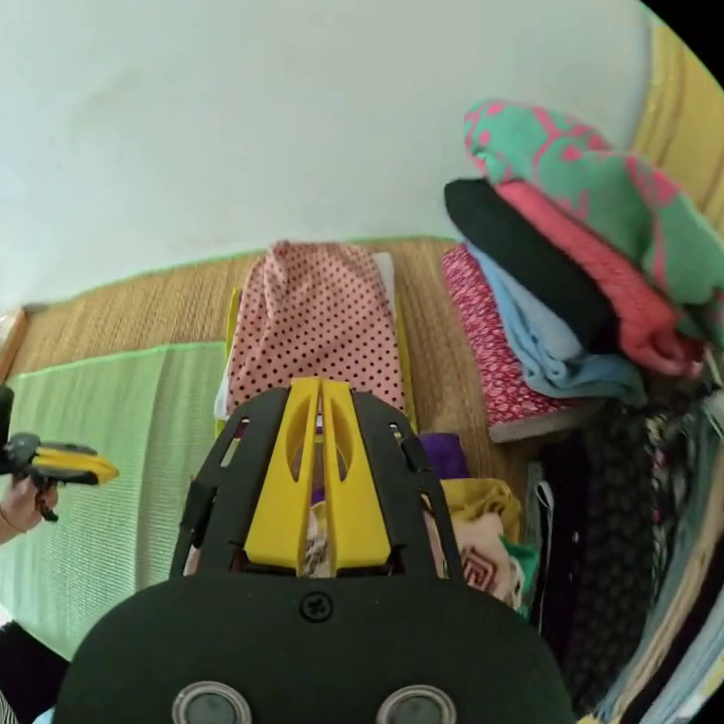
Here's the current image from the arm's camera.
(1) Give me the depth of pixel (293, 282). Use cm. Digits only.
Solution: 40.9
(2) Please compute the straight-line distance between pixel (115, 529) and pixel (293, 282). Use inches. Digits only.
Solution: 18.0
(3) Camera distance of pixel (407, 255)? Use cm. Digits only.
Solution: 55.0
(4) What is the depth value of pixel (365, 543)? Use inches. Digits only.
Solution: 2.4
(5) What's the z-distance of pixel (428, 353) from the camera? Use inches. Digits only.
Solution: 17.0
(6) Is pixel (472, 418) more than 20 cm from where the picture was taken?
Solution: yes
